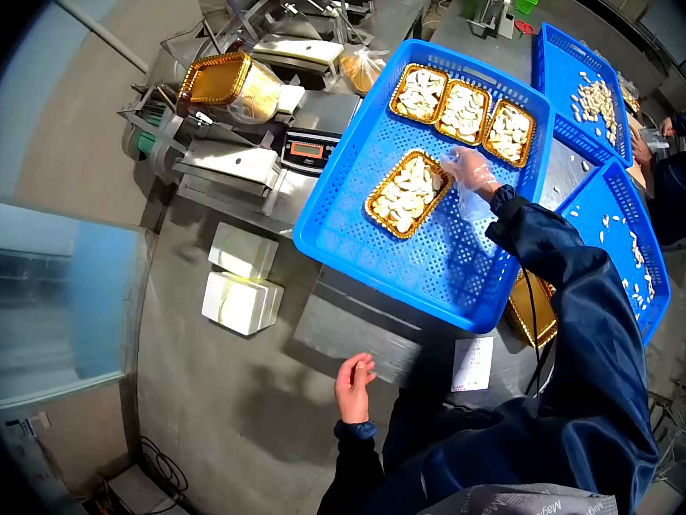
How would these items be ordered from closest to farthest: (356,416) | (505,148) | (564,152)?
(356,416), (505,148), (564,152)

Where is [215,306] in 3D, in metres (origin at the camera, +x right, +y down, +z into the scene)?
(-0.606, 0.231, 1.129)

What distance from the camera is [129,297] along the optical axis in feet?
5.275

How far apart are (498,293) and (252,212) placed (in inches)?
27.23

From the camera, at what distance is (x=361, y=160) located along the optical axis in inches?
22.51

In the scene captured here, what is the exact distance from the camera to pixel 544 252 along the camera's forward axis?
28.2 cm

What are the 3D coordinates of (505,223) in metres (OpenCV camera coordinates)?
(0.250, -0.053, 0.349)

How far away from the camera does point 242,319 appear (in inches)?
43.48

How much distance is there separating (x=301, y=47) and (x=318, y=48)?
0.186ft

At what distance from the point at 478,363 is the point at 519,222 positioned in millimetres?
429

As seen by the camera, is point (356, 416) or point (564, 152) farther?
point (564, 152)

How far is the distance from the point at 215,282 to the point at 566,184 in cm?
147.8

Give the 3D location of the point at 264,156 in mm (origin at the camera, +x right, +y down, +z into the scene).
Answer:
(-185, -235, 566)

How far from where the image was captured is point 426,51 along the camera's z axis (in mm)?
497

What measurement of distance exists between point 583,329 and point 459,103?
583mm

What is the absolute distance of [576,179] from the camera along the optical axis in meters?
0.558

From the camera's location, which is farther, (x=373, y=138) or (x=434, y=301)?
(x=373, y=138)

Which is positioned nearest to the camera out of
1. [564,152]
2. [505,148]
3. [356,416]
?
[356,416]

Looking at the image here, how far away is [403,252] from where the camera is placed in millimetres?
539

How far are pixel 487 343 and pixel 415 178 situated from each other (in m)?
0.451

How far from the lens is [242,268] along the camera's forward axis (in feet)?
4.151

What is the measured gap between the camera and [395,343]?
61.9cm
